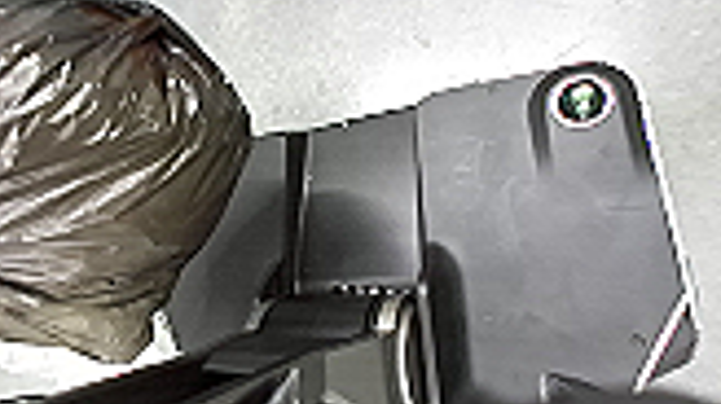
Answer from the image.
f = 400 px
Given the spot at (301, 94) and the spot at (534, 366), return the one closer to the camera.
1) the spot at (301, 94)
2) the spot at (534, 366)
2) the spot at (534, 366)
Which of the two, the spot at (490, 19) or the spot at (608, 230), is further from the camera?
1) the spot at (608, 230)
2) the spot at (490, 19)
2) the spot at (490, 19)
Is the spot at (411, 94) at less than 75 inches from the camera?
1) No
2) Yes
2) Yes
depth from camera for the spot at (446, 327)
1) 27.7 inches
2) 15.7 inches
2) 15.7 inches
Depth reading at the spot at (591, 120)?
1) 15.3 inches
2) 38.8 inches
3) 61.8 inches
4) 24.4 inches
1) 15.3 inches
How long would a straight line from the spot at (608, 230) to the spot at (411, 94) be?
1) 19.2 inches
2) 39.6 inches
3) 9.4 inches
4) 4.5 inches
1) 19.2 inches
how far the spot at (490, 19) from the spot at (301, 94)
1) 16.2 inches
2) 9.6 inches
1) 16.2 inches
